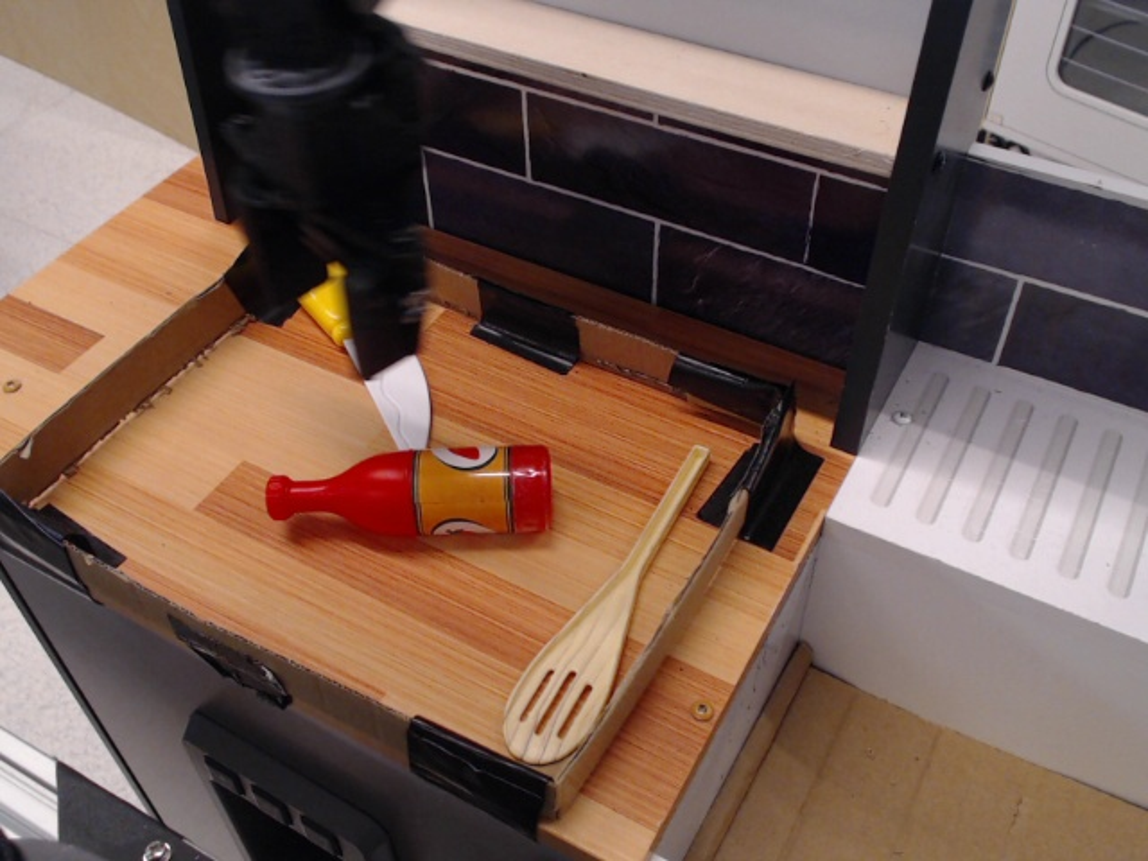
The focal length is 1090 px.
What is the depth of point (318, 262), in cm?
42.1
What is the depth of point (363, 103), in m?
0.341
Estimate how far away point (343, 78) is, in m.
0.324
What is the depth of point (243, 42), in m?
0.318
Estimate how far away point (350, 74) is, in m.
0.326
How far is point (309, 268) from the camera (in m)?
0.419
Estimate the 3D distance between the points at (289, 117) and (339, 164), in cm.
2.4
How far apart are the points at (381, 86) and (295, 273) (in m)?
0.098
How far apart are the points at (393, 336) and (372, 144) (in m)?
0.068
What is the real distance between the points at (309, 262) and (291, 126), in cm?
9.2
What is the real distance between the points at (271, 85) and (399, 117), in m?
0.049
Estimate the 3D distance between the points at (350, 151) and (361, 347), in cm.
6.7
